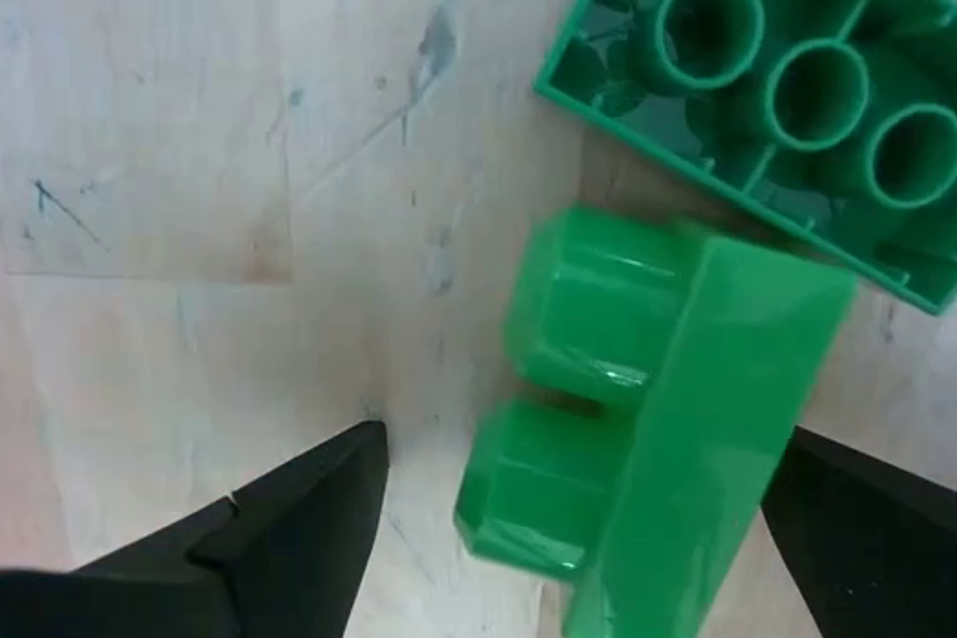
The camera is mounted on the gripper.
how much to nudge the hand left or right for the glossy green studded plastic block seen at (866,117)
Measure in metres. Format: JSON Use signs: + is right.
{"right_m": 0.037}
